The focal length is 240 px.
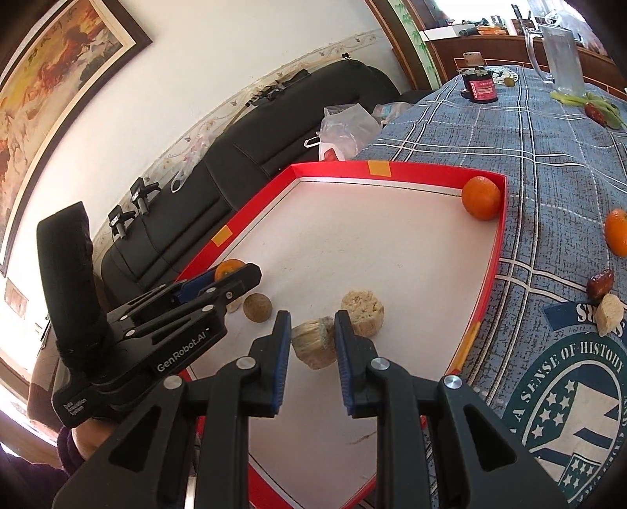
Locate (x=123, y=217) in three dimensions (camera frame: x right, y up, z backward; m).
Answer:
(-0.923, 0.202, -0.916)

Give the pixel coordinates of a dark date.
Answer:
(601, 282)

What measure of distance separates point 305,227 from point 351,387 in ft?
0.62

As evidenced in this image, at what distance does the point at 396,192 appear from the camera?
21.5 centimetres

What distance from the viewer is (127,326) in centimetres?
12.8

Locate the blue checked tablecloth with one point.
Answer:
(548,156)

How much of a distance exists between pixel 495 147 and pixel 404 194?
0.450 ft

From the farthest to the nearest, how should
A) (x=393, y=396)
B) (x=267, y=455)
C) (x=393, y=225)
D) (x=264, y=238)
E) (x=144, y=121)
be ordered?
(x=144, y=121)
(x=264, y=238)
(x=393, y=225)
(x=267, y=455)
(x=393, y=396)

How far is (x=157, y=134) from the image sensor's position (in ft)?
3.01

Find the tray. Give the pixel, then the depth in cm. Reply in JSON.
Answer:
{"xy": [333, 172], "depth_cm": 27.0}

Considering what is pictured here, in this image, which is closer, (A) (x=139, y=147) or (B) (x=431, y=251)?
(B) (x=431, y=251)

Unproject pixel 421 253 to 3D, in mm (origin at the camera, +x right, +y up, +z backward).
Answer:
(79, 4, -161)

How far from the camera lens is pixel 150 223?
897mm

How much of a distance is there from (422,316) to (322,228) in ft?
0.43

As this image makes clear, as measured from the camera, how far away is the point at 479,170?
0.14 metres

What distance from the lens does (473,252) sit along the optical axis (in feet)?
0.46

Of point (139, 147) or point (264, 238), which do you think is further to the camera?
point (139, 147)

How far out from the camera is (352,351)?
0.09 m

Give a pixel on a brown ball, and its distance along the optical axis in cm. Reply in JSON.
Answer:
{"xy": [257, 307], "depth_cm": 17.3}

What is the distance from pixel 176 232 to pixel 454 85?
109.2cm

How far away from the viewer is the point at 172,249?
951mm
